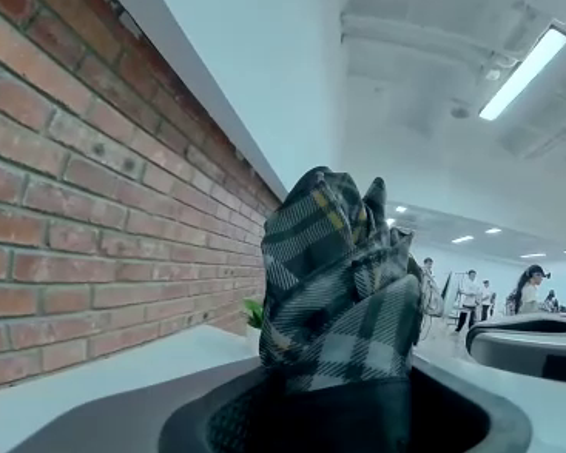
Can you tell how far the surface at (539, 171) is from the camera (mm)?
2238 mm
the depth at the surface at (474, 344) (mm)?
126 mm
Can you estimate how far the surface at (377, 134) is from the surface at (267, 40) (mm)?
2745 mm
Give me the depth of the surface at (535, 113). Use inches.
61.7 in
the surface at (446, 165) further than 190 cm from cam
yes
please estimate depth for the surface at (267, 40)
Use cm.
73.3 cm
